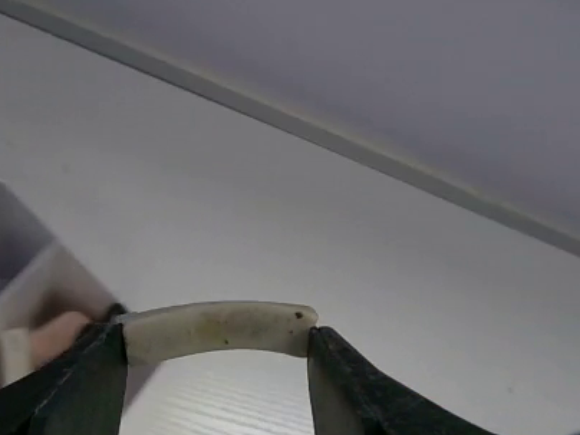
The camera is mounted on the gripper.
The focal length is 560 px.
* **pixel (352, 16) observed depth:** 54 cm
* **pixel (204, 230) farther than pixel (279, 332) by:** 36 cm
* **distance camera to pixel (577, 351):** 61 cm
* **distance between pixel (352, 16) and pixel (518, 46):** 15 cm
* **pixel (514, 332) camera depth:** 59 cm
* **depth to pixel (319, 63):** 59 cm
* **measured depth of pixel (518, 46):** 53 cm
